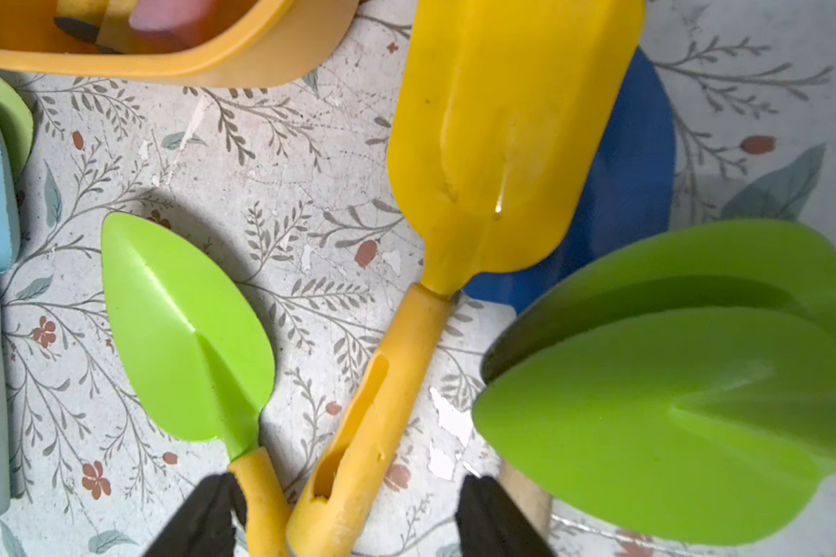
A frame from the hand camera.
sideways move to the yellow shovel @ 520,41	5 cm to the right.
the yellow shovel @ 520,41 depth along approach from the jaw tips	10 cm.
